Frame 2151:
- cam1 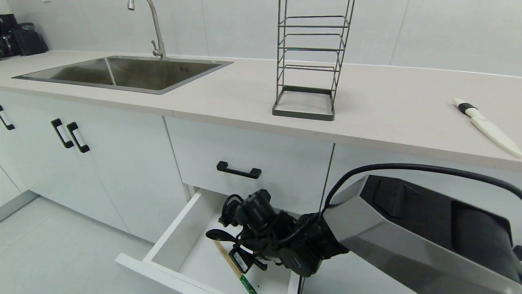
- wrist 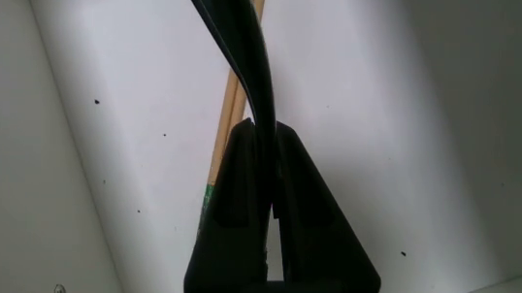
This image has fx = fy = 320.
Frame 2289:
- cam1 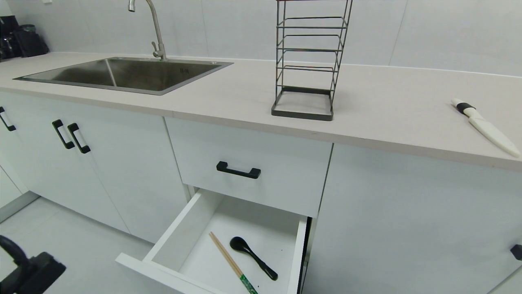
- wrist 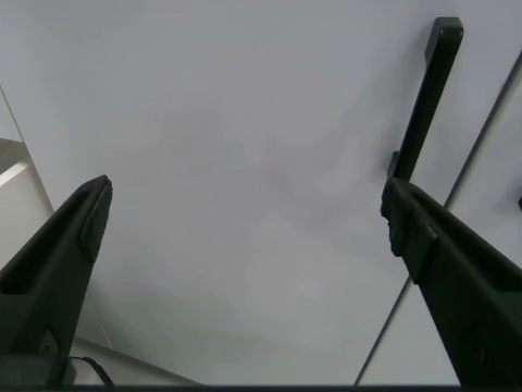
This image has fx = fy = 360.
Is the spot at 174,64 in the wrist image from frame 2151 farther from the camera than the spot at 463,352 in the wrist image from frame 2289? yes
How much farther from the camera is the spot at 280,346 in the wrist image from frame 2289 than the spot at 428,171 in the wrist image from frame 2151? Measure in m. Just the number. 0.242
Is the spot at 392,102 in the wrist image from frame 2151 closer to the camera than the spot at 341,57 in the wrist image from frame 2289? yes
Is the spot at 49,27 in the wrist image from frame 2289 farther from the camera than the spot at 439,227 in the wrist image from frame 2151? yes
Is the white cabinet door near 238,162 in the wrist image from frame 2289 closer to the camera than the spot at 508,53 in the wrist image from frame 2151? no
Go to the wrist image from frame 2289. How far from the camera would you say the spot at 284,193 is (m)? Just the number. 0.292
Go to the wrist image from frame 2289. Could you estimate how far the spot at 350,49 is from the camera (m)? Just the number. 0.214
